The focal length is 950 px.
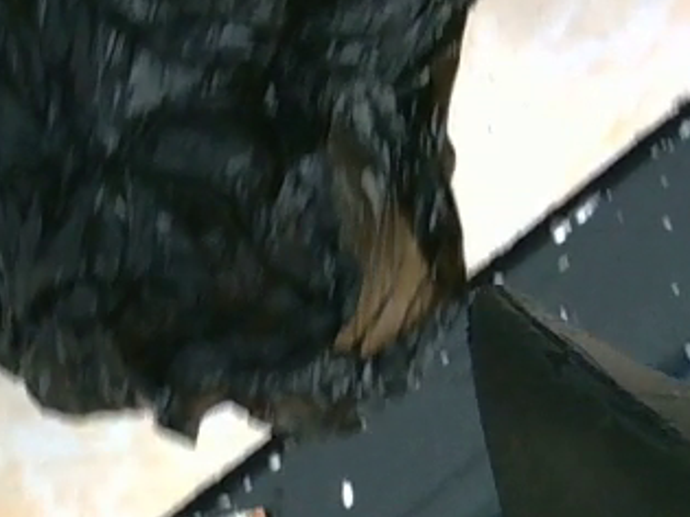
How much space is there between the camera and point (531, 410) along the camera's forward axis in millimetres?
128

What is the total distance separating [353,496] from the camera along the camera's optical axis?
10.67 inches

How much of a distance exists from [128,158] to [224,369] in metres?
0.047

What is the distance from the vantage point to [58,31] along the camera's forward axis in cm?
18.0

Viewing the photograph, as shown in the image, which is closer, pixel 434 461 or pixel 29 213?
pixel 29 213

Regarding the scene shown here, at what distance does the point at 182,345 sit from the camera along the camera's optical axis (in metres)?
0.192

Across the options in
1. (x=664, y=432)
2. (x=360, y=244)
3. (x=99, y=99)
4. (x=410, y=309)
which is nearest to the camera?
(x=664, y=432)

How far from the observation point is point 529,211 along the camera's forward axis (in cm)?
26.7

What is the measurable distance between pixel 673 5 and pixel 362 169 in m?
0.107

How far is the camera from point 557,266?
0.274 meters

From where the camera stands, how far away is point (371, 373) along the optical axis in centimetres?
21.9

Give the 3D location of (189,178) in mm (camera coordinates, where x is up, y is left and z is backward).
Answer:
(16, 32, -192)

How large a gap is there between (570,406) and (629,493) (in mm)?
16

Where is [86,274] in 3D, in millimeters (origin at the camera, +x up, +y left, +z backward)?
(-3, 53, -191)

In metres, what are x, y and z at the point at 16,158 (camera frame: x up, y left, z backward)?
(0.021, 0.071, -0.196)

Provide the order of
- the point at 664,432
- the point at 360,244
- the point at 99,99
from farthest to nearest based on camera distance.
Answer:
the point at 360,244 > the point at 99,99 > the point at 664,432

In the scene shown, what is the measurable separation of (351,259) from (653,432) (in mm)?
106

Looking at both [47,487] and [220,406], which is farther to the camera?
[47,487]

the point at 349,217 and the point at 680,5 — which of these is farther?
the point at 680,5

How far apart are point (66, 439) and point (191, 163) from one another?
9.2cm

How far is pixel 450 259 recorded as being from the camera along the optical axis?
0.238 metres

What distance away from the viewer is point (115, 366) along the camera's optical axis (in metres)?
0.191

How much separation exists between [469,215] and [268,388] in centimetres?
9.0
